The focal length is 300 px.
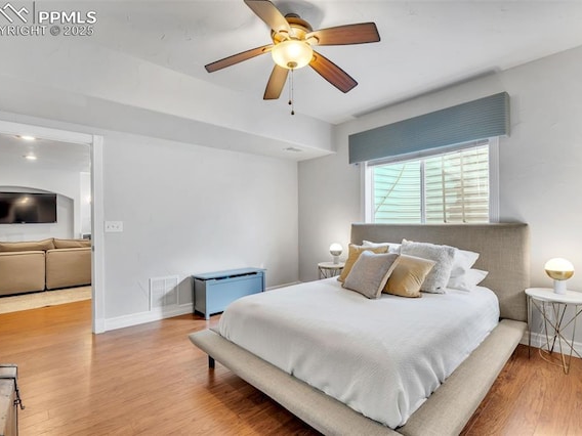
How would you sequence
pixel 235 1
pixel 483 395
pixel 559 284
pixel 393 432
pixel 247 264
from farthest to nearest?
pixel 247 264 > pixel 559 284 > pixel 235 1 > pixel 483 395 > pixel 393 432

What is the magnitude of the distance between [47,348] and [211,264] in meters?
1.88

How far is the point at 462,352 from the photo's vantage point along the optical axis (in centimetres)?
189

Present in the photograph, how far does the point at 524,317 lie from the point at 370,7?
289 centimetres

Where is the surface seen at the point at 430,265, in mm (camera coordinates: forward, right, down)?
(2586, 1211, 413)

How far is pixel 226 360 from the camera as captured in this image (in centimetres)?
209

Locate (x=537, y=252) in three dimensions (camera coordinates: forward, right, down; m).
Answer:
(2.74, 2.27, 0.32)

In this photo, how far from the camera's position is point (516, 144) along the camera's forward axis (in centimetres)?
285

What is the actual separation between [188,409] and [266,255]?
2.96 meters

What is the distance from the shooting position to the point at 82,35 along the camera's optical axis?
7.85 ft

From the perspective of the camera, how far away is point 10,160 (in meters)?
6.55

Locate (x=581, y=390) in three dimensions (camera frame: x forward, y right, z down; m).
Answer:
(2.04, 2.00, 1.19)

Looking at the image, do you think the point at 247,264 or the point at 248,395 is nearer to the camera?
the point at 248,395

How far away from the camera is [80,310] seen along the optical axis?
13.5ft

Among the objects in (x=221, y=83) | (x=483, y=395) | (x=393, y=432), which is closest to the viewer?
(x=393, y=432)

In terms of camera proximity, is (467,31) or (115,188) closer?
(467,31)

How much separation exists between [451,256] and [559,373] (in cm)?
113

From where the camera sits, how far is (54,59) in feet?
7.72

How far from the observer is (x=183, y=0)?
202 cm

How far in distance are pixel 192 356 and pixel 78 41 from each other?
2.78 meters

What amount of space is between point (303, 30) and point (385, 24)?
2.29 ft

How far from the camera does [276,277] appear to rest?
194 inches

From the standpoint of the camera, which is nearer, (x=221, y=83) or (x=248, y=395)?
(x=248, y=395)
